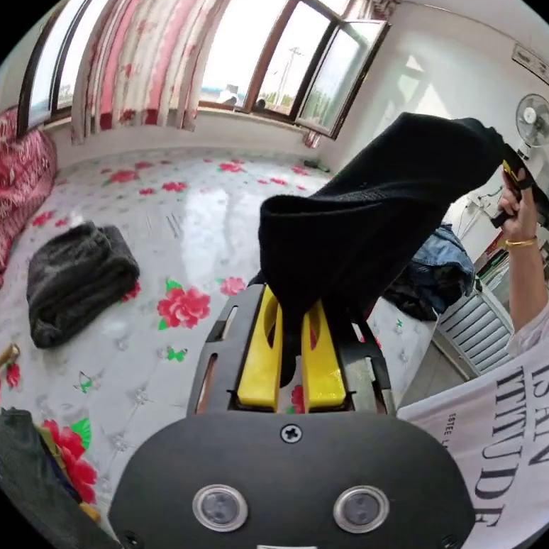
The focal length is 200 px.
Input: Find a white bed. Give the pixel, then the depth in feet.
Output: (187, 209), 4.4ft
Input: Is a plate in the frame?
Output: No
